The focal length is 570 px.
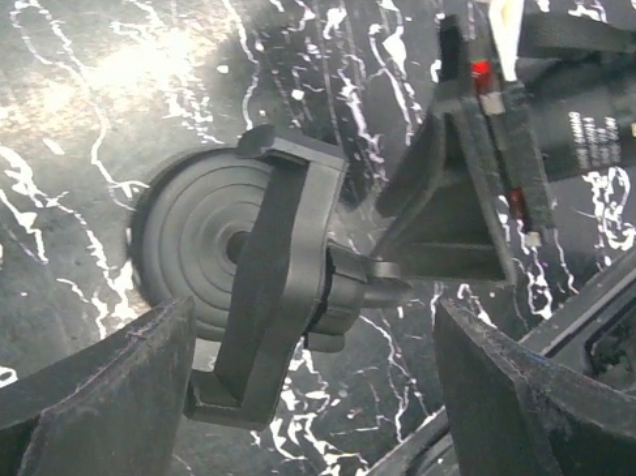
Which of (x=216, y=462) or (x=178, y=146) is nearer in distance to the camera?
(x=178, y=146)

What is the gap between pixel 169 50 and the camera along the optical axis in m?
0.314

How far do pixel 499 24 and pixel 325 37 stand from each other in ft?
0.494

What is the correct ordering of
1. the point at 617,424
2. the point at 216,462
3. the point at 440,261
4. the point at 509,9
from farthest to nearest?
the point at 216,462, the point at 440,261, the point at 509,9, the point at 617,424

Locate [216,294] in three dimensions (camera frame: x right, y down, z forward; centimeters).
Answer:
(-5.9, 3.3, 32.9)

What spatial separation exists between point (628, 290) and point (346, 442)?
1.006 ft

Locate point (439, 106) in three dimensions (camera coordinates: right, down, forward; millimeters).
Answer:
(48, -52, 223)

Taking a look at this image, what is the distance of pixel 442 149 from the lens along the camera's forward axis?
23.4cm

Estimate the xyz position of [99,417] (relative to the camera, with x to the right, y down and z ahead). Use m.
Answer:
(-0.034, 0.028, 0.087)

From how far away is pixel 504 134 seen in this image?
0.238 m

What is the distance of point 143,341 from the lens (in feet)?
0.358

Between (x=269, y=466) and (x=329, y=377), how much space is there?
69 mm

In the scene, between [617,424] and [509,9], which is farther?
[509,9]

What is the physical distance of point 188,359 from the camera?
0.149 meters

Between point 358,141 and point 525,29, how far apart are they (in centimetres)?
15.4

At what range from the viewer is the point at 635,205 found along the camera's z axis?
0.514m

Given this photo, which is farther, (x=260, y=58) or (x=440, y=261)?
(x=260, y=58)

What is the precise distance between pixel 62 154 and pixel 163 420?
21.6cm

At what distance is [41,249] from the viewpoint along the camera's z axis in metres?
0.294

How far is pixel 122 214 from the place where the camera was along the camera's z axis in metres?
0.311

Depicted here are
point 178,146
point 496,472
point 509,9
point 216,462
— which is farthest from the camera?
point 216,462

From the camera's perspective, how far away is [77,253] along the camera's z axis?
30.2cm

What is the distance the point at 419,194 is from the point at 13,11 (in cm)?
21.8
